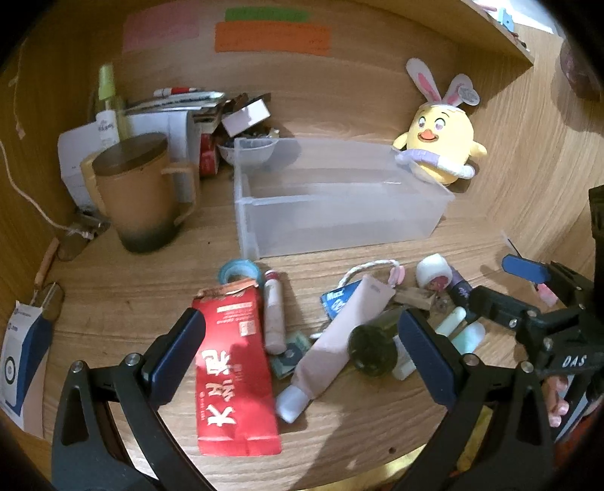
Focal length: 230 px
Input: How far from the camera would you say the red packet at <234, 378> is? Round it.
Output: 13 cm
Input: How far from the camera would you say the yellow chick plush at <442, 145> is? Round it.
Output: 35 cm
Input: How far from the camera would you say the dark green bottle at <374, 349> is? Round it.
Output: 14 cm
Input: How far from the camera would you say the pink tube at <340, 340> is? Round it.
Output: 16 cm
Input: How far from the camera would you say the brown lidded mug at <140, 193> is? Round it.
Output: 18 cm
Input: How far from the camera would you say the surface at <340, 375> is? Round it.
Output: 16 cm
